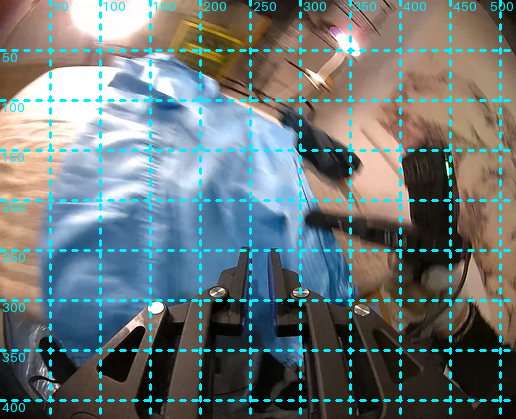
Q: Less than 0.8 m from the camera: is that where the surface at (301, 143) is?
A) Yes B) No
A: A
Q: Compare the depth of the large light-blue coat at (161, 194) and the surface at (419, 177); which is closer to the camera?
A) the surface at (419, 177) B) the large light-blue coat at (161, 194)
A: A
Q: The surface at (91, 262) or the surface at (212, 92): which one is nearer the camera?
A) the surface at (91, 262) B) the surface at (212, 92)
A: A
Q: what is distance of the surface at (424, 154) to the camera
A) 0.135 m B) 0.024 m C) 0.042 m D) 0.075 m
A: A
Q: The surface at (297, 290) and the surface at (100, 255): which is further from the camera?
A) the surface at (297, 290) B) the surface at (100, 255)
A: B
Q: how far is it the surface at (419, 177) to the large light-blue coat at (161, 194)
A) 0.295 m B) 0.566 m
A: A
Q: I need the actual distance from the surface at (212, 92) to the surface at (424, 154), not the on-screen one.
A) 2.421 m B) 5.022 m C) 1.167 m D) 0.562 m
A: D
